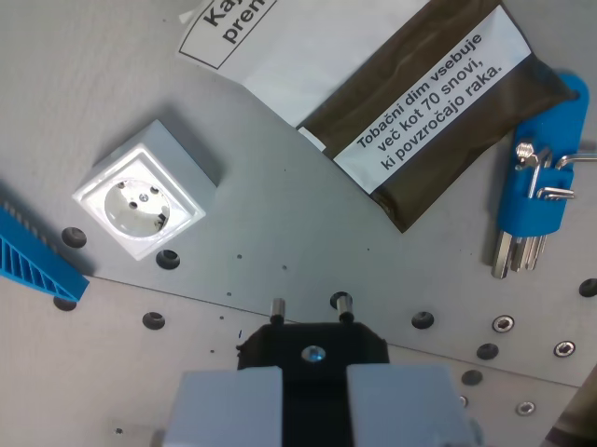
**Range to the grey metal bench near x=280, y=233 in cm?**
42.2 cm, roughly.

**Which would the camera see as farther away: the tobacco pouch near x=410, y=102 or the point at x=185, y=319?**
I think the point at x=185, y=319.

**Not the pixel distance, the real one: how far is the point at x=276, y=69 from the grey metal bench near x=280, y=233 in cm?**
My estimate is 12.1 cm.

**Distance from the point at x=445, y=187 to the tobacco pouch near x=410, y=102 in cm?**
Approximately 5.9 cm.

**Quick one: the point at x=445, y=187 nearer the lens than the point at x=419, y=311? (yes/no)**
yes

